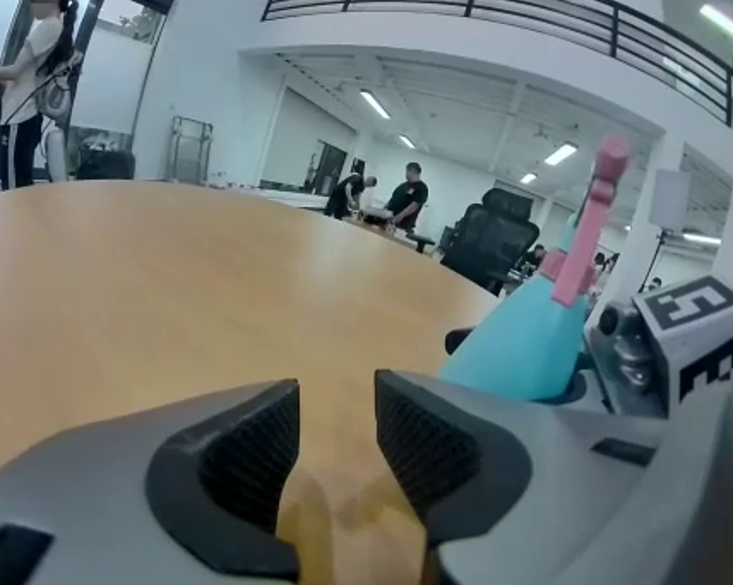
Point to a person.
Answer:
(40,76)

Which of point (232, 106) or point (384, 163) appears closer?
point (232, 106)

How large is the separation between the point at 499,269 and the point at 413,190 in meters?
2.018

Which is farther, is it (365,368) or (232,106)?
(232,106)

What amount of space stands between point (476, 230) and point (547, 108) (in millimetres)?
2349

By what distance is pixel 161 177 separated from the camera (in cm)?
263.4

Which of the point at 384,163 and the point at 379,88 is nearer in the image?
the point at 379,88

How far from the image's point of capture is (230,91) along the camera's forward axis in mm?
2737

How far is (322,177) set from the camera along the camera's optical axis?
5.941 metres

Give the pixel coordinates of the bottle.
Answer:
(536, 324)

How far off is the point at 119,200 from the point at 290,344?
401 millimetres

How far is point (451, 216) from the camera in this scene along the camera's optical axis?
6.119 m

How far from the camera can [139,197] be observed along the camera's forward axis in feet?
1.119

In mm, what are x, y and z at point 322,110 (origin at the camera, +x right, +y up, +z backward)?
(-886, 4001, -4753)

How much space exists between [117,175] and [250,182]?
229.6cm

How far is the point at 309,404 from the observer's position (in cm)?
16.0

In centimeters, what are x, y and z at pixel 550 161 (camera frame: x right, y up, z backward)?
(283.5, 183.7, -320.8)

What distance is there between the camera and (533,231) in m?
1.330

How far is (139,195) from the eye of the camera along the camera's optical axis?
34.9 cm
